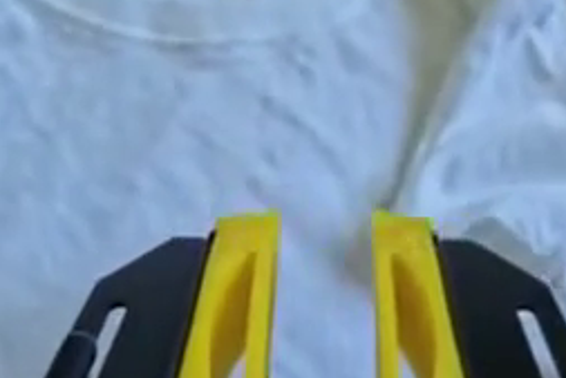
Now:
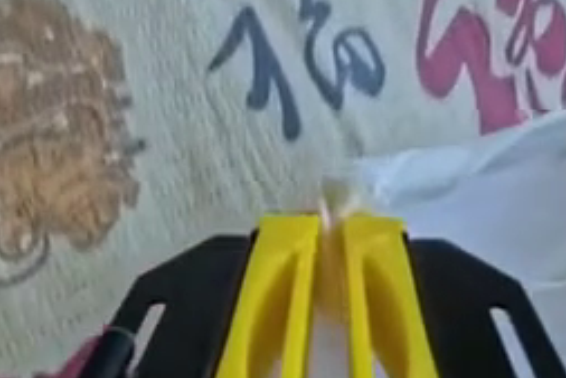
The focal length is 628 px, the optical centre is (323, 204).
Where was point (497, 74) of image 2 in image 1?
out of view
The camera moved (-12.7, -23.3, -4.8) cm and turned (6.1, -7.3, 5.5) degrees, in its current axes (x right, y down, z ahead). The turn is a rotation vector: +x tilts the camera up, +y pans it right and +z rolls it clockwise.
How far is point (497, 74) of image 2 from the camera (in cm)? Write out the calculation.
In image 1: out of view, so can't triangulate
Estimated depth ≈ 36.6 cm
